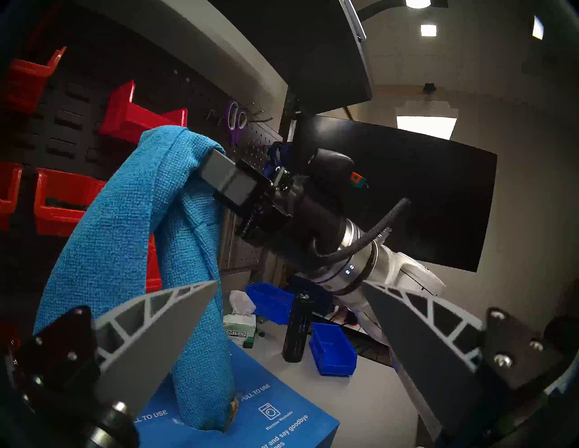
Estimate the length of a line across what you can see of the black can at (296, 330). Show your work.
Actual size ≈ 21.6 cm
Opposite edges: (290, 362), (305, 293)
Size in pixels = √((305 - 290)² + (362 - 293)²) = 71 px
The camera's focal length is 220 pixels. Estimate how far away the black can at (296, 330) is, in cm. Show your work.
Depth = focal length · actual size / size in pixels = 220 · 21.6 / 71 = 66.9 cm
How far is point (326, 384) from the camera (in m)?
0.557
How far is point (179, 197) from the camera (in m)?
0.166
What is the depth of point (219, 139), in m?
0.584
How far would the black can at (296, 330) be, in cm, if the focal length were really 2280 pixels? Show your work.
Depth = focal length · actual size / size in pixels = 2280 · 21.6 / 71 = 693.6 cm
